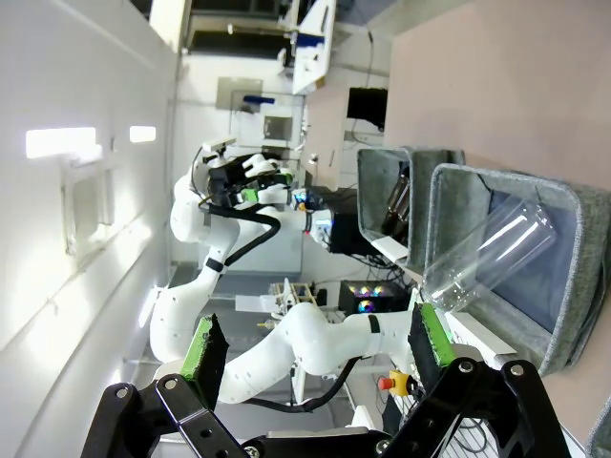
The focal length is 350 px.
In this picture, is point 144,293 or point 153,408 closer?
point 153,408

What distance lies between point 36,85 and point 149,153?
2.64 meters

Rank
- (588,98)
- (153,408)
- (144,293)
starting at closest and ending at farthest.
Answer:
(153,408) → (588,98) → (144,293)

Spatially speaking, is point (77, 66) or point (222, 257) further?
point (77, 66)

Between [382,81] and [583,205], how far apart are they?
3.08m

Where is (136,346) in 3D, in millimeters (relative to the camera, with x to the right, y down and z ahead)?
(-2059, 1344, 3751)

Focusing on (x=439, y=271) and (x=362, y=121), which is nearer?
(x=439, y=271)

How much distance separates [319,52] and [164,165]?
4051mm

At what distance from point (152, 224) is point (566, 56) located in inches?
191.34

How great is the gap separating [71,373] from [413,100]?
2.85 metres

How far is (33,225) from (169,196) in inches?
140.84

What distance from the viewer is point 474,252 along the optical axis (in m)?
0.42

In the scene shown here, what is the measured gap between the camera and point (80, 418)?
213.8 centimetres

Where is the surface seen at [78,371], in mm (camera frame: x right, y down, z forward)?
(-1849, 1104, 2268)

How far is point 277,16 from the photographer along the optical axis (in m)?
5.03

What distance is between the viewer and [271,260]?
5821 millimetres

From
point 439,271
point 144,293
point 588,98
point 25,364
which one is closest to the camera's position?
point 588,98

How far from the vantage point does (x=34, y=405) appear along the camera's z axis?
152.5cm

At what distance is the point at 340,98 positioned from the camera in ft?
5.87

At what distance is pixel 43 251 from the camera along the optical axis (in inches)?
74.29

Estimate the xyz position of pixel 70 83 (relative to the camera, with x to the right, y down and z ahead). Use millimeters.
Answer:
(-1794, -1167, 2044)

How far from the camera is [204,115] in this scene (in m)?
5.22

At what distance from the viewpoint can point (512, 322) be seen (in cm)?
43.6
